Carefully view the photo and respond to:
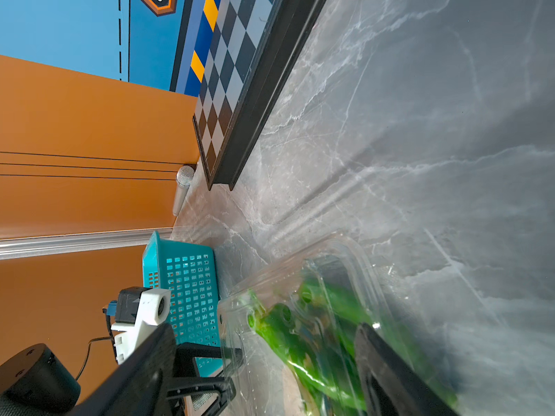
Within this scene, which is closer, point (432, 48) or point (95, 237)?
point (432, 48)

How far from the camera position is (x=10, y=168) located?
0.44 metres

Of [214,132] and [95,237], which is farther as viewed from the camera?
[95,237]

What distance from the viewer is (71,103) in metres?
0.37

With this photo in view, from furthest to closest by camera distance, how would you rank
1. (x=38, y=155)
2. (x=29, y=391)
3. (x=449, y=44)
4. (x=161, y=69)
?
(x=38, y=155) > (x=161, y=69) > (x=29, y=391) > (x=449, y=44)

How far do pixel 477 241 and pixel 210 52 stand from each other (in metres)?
0.38

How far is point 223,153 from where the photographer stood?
307 millimetres

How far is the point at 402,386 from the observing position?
0.07 m

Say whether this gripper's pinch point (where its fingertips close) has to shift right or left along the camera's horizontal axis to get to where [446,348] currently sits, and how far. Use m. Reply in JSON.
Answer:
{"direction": "right", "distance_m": 0.100}

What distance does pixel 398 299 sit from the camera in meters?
0.16

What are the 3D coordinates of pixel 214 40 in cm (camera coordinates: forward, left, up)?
(32.5, 9.1, 22.4)

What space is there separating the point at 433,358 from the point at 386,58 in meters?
0.18

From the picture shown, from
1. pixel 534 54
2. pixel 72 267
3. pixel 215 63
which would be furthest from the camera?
pixel 72 267

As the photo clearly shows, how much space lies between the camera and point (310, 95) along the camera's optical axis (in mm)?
221

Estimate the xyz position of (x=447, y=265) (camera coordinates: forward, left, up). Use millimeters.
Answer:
(137, -94, -29)

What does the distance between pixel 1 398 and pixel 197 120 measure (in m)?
0.38

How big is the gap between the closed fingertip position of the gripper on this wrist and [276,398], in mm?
233

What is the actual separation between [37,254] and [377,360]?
3.327ft

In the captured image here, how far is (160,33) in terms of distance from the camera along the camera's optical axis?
12.85 inches

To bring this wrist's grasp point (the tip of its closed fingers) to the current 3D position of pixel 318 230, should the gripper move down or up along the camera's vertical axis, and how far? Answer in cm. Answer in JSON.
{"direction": "up", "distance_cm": 3.0}

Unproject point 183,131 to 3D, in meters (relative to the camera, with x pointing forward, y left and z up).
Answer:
(0.501, 0.210, 0.159)

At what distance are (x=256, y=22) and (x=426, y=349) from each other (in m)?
0.28

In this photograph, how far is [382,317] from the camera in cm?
16.9

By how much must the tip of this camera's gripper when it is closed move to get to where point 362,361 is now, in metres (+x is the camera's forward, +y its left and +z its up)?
(-0.005, -0.037, -0.005)

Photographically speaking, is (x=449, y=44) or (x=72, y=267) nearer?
(x=449, y=44)

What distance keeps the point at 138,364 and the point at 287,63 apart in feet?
0.84

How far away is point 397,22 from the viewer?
153 millimetres
